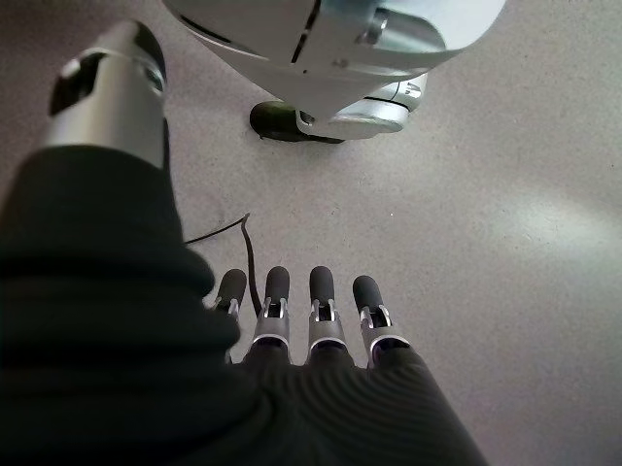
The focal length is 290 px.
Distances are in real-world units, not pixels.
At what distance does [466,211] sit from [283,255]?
0.344m

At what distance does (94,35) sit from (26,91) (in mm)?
153

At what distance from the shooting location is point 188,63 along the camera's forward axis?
48.0 centimetres

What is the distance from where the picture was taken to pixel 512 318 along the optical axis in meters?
0.577

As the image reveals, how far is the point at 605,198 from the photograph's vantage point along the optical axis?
1.698 feet

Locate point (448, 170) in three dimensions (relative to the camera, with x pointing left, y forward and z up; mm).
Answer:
(-283, 505, 115)

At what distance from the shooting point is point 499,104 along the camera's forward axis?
0.478 m

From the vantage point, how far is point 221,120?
1.633 feet

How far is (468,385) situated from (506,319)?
0.547ft

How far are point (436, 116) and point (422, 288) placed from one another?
31.4 cm

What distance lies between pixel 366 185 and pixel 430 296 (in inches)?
10.05

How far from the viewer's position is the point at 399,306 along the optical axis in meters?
0.573

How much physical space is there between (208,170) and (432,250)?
0.440 metres

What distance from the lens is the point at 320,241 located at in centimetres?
54.4

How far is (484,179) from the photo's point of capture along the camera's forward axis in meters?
0.508

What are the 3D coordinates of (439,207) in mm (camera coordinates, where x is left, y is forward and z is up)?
(-276, 521, 52)

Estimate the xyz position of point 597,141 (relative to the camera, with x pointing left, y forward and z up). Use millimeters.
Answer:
(-545, 493, 167)

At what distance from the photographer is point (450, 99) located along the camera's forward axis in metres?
0.476
